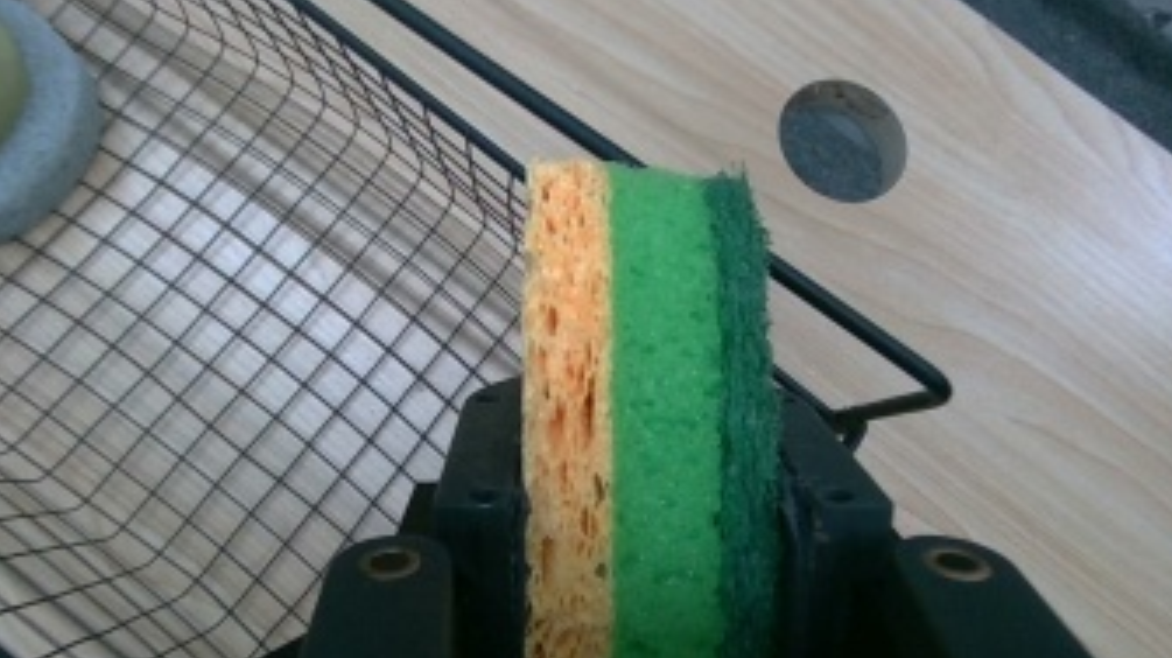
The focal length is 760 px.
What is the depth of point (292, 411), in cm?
23.2
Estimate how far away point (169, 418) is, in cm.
22.7
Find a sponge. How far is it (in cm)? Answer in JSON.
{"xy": [645, 400], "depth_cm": 7.6}
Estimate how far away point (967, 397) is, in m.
0.263
